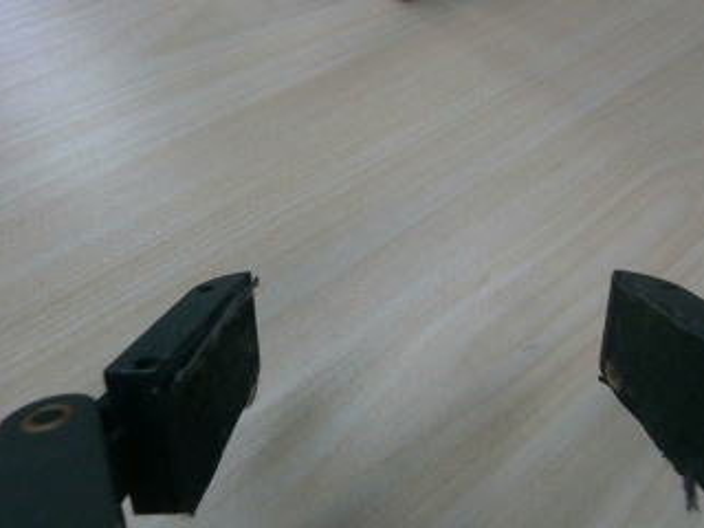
depth of the spot at pixel (467, 383) (meters) = 0.12
the spot at pixel (58, 113) distance to camera (meters) = 0.18
which farther the spot at pixel (313, 436) vs the spot at pixel (562, 227) = spot at pixel (562, 227)
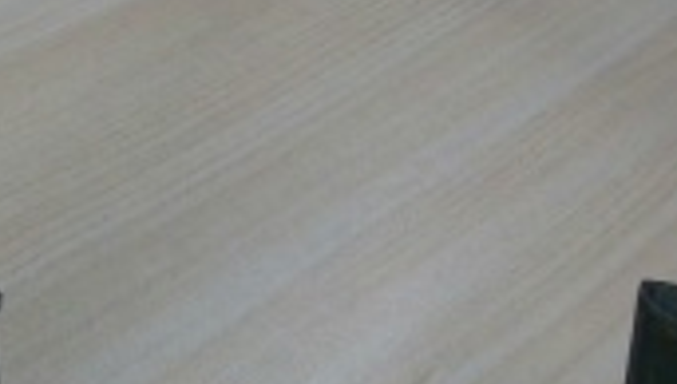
depth of the spot at pixel (536, 235) (meters) = 0.17
the spot at pixel (290, 180) distance to camera (meters) = 0.17
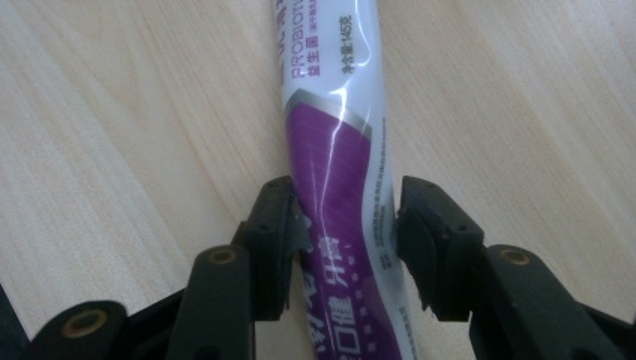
depth of the spot at pixel (216, 38) (meters) = 0.12
the spot at pixel (510, 80) distance to camera (meters) = 0.13
